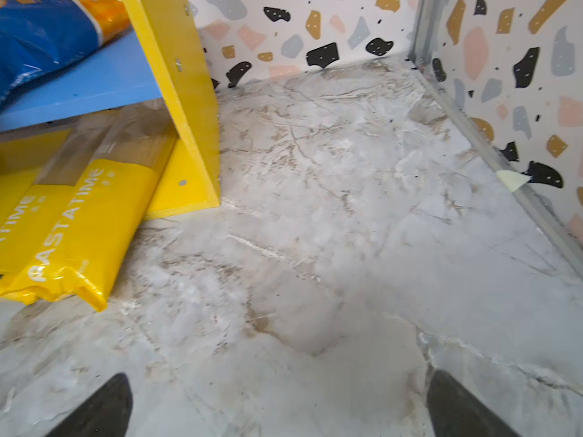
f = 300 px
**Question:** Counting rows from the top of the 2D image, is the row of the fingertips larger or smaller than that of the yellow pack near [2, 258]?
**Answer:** The row number is larger for the fingertips.

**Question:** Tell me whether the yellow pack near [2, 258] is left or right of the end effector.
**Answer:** Left, as far as I can tell.

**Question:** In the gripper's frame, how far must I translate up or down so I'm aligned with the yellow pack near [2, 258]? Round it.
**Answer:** Move the gripper 3 inches down.

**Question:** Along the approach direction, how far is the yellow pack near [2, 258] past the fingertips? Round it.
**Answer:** I'd say 7 inches.

